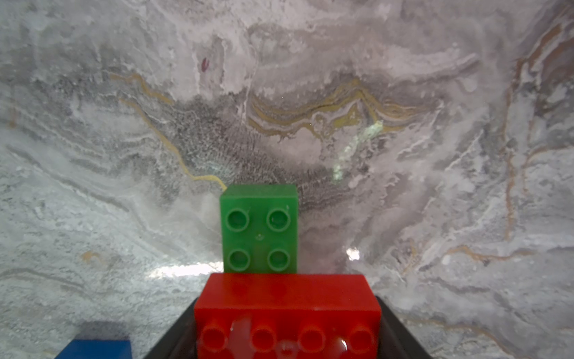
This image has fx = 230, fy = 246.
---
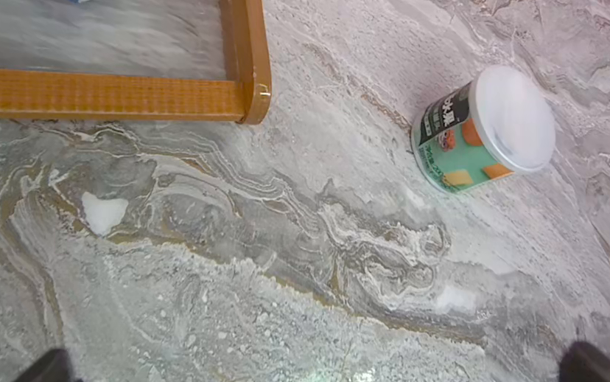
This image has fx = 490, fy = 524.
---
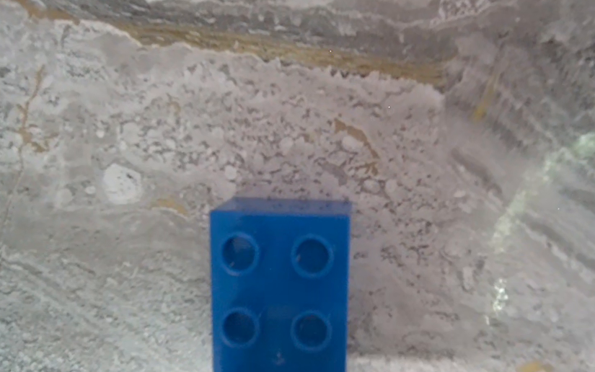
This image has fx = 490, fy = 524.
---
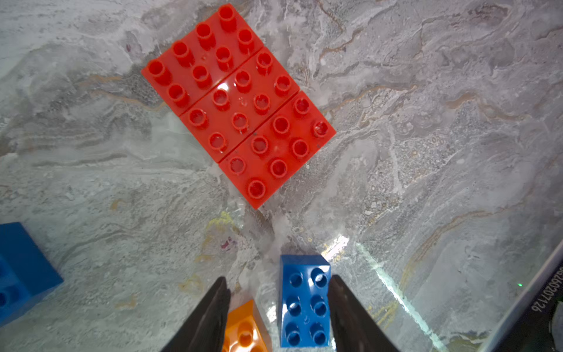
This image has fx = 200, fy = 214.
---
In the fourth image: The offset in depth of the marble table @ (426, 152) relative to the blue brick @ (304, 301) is 3.6cm.
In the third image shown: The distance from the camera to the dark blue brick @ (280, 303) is 11.1cm.
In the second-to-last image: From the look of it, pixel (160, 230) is 13.3cm from the camera.
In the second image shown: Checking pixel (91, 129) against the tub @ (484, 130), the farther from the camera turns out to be the tub @ (484, 130).
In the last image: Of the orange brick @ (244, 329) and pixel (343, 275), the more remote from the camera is pixel (343, 275).
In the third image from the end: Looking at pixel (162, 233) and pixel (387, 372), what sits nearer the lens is pixel (162, 233).
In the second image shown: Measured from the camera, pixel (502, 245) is 37.5cm away.
